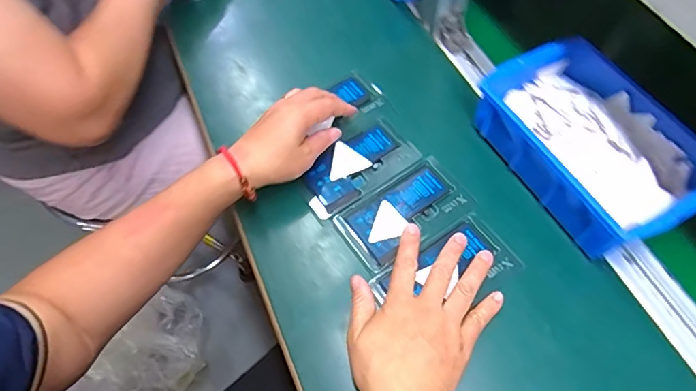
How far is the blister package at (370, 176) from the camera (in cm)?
47.7
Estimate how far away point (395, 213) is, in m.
0.444
